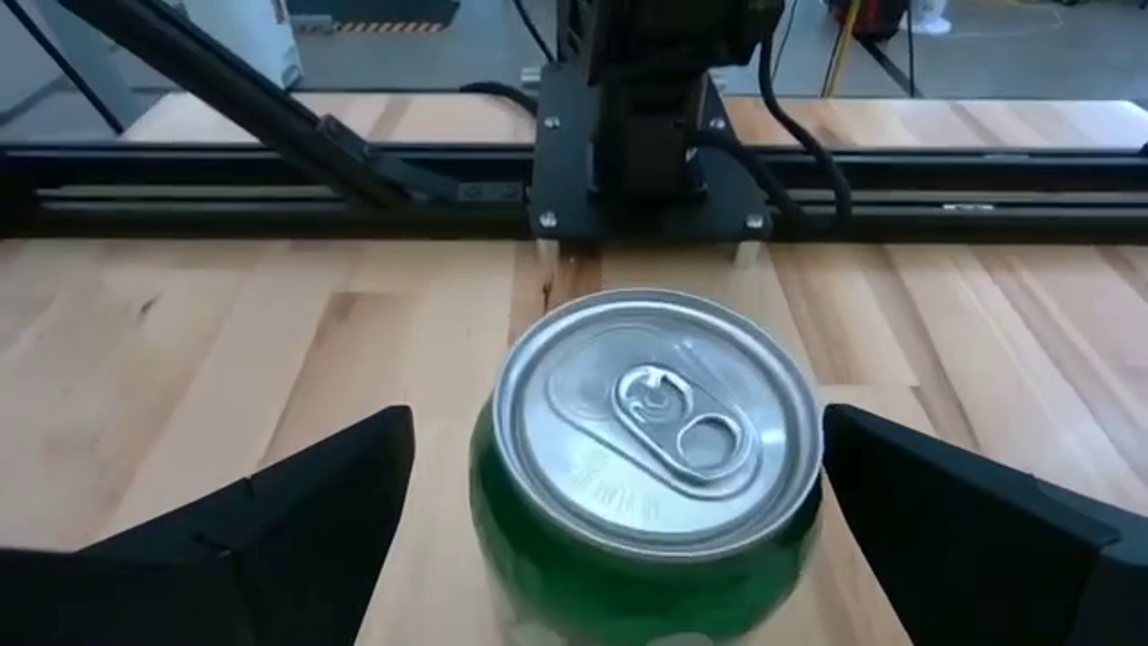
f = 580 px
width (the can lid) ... 2 in
